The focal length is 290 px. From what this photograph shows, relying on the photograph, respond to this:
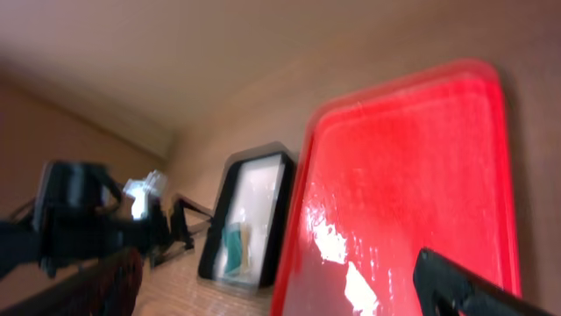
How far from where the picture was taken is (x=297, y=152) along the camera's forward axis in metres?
0.562

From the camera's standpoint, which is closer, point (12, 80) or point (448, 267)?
point (448, 267)

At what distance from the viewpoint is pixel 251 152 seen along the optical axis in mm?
678

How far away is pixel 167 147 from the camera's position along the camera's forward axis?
1.077 m

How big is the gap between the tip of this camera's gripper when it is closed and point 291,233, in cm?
38.9

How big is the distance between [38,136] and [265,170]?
0.739 m

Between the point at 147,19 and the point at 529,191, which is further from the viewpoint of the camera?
the point at 147,19

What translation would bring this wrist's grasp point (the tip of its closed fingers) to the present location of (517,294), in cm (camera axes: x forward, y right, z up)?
(16.2, 21.8, -9.0)

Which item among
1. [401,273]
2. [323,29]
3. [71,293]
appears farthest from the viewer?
[323,29]

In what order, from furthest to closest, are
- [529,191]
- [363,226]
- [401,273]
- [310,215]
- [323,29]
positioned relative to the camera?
[323,29] > [310,215] > [363,226] > [401,273] > [529,191]

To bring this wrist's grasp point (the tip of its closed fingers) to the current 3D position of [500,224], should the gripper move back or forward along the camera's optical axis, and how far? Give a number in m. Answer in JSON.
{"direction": "forward", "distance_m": 0.198}

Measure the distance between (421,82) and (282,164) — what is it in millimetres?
265

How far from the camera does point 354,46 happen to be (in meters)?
0.580

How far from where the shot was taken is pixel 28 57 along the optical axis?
0.823 metres

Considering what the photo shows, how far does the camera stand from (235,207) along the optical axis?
624mm

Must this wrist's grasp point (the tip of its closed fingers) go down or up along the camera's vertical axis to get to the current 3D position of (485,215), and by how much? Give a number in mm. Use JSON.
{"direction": "down", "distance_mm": 29}

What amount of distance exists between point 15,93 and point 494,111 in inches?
45.47

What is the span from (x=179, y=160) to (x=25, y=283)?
0.510 m

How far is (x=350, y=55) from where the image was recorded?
0.576 metres

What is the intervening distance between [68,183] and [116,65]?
584mm

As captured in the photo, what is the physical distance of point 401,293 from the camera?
329mm

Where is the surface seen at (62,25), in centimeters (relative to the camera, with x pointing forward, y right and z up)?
(70.3, -53.8, 32.7)

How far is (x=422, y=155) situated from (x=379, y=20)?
1.059 ft

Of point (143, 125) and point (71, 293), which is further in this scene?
point (143, 125)

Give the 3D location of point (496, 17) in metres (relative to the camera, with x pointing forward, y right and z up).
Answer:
(0.393, 0.305, 0.194)

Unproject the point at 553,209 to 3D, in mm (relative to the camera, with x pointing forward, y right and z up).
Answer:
(271, 265, -50)

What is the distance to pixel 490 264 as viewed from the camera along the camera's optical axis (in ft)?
0.934
